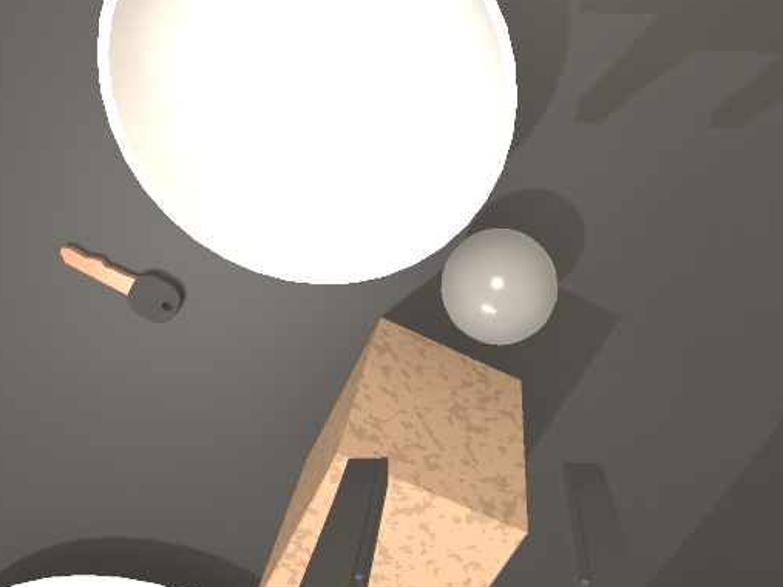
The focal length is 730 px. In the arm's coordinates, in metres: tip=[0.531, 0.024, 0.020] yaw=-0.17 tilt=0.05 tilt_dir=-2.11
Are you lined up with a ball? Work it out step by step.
Ball: pixel (499, 286)
Spot straight below the gripper: (484, 291)
Gap right in the picture: about 0.005 m
Gap up in the picture: about 0.002 m
Picture right, in the arm's axes = (cos(yaw), sin(yaw)) = (cos(-0.17), sin(-0.17)) = (0.986, -0.169)
Picture up, in the arm's axes = (-sin(yaw), cos(yaw)) = (0.169, 0.986)
Move = gap right * picture right + gap up * picture up = 0.005 * (0.986, -0.169) + 0.002 * (0.169, 0.986) = (0.005, 0.001) m
New position = tip + move = (0.531, 0.024) + (0.005, 0.001) = (0.536, 0.025) m
Length of the move = sqrt(0.005^2 + 0.001^2) = 0.005 m
Lined up (within 0.02 m)? 0.005 < 0.02, so yes
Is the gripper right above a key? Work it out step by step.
Key: pixel (138, 289)
Spot straight below the gripper: (484, 291)
Gap right in the picture: about -0.129 m
Gap up in the picture: about -0.020 m
Picture right, in the arm's axes = (cos(yaw), sin(yaw)) = (cos(-0.17), sin(-0.17)) = (0.986, -0.169)
Picture up, in the arm's axes = (-sin(yaw), cos(yaw)) = (0.169, 0.986)
Move = gap right * picture right + gap up * picture up = -0.129 * (0.986, -0.169) + (-0.020) * (0.169, 0.986) = (-0.131, 0.002) m
New position = tip + move = (0.531, 0.024) + (-0.131, 0.002) = (0.400, 0.026) m
Length of the move = sqrt((-0.131)^2 + 0.002^2) = 0.131 m
Lined up (within 0.02 m)? 0.131 >= 0.02, so no
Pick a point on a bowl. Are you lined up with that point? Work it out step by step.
Bowl: pixel (308, 74)
Spot straight below the gripper: (484, 291)
Gap right in the picture: about -0.060 m
Gap up in the picture: about 0.061 m
Picture right, in the arm's axes = (cos(yaw), sin(yaw)) = (cos(-0.17), sin(-0.17)) = (0.986, -0.169)
Picture up, in the arm's axes = (-sin(yaw), cos(yaw)) = (0.169, 0.986)
Move = gap right * picture right + gap up * picture up = -0.060 * (0.986, -0.169) + 0.061 * (0.169, 0.986) = (-0.049, 0.070) m
New position = tip + move = (0.531, 0.024) + (-0.049, 0.070) = (0.482, 0.094) m
Length of the move = sqrt((-0.049)^2 + 0.070^2) = 0.085 m
Lined up (within 0.02 m)? 0.085 >= 0.02, so no
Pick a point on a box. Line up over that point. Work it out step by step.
Box: pixel (433, 487)
Spot straight below the gripper: (484, 291)
Gap right in the picture: about -0.013 m
Gap up in the picture: about -0.044 m
Picture right, in the arm's axes = (cos(yaw), sin(yaw)) = (cos(-0.17), sin(-0.17)) = (0.986, -0.169)
Picture up, in the arm's axes = (-sin(yaw), cos(yaw)) = (0.169, 0.986)
Move = gap right * picture right + gap up * picture up = -0.013 * (0.986, -0.169) + (-0.044) * (0.169, 0.986) = (-0.020, -0.041) m
New position = tip + move = (0.531, 0.024) + (-0.020, -0.041) = (0.511, -0.017) m
Length of the move = sqrt((-0.020)^2 + (-0.041)^2) = 0.046 m
Already lined up (within 0.02 m)? 0.046 >= 0.02, so no
